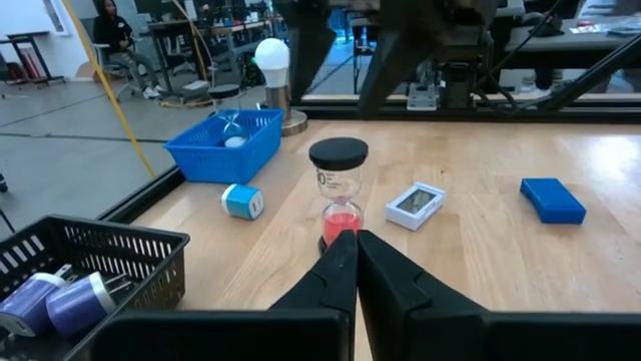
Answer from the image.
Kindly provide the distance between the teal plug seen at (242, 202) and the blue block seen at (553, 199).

0.302 m.

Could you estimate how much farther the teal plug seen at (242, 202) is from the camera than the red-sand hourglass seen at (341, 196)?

0.077 m.

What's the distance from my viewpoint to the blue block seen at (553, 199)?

0.305 m.

